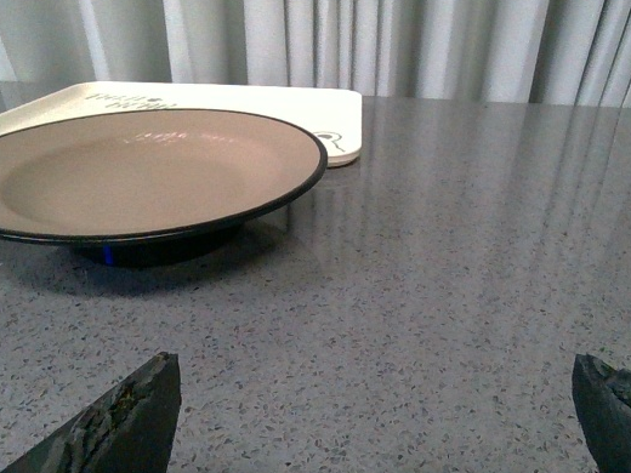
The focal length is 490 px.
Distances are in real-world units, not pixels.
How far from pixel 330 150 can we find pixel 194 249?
0.21 m

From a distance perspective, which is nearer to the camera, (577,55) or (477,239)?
(477,239)

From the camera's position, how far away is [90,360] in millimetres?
207

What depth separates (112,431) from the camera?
0.07 m

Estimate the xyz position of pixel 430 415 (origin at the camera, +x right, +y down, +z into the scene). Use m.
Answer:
(0.044, 0.069, 0.180)

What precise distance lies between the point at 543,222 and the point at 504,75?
0.41 m

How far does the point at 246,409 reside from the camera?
0.18m

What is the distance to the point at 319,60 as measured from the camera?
26.45 inches

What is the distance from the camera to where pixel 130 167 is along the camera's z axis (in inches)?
13.64

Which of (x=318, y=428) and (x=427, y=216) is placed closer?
(x=318, y=428)

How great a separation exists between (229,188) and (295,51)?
0.42 m

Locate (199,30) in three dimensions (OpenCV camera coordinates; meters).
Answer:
(-0.157, -0.279, 0.671)

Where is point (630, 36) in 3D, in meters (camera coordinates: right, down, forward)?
(0.400, -0.253, 0.610)

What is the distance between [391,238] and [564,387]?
144 mm

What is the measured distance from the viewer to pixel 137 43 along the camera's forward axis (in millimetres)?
712

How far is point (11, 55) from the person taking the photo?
2.390 ft

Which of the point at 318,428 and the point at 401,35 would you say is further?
the point at 401,35

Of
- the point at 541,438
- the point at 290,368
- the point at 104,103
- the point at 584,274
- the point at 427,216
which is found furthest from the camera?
the point at 104,103

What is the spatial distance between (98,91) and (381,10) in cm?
39.4

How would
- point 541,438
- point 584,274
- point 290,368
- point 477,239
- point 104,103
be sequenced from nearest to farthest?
point 541,438
point 290,368
point 584,274
point 477,239
point 104,103

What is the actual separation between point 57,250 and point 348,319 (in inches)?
7.14

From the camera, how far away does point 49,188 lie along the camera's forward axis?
1.004ft

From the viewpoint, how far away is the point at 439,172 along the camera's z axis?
1.377ft
